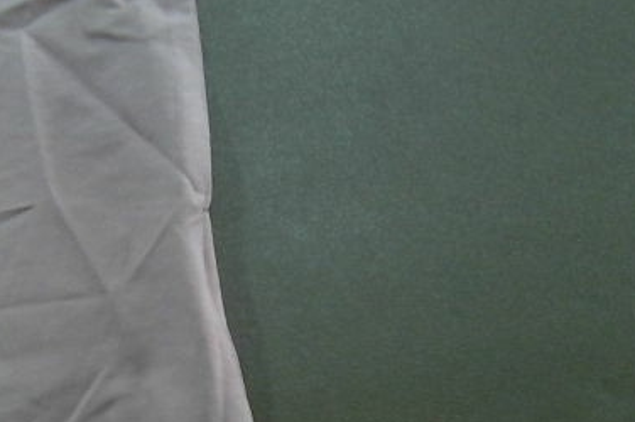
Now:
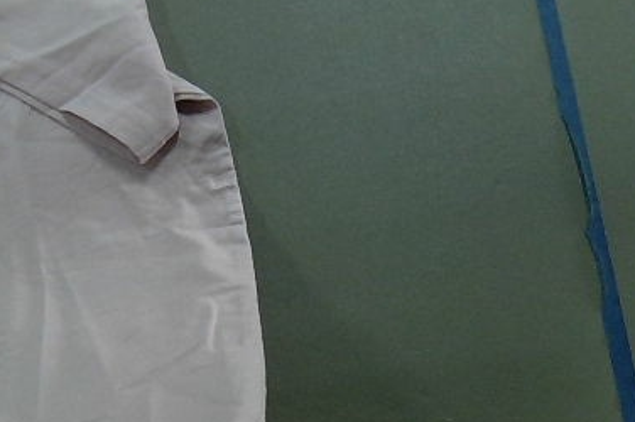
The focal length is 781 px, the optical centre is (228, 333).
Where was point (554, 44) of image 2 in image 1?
out of view
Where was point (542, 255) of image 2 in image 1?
out of view
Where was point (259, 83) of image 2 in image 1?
out of view
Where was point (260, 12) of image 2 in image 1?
out of view
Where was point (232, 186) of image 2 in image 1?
out of view
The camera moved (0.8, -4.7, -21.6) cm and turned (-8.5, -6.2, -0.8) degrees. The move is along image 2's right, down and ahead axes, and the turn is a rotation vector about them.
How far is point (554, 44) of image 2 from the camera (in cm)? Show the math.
In image 1: out of view, so can't triangulate
Depth ≈ 41.3 cm
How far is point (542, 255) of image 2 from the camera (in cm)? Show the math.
In image 1: out of view, so can't triangulate
Depth ≈ 39.3 cm
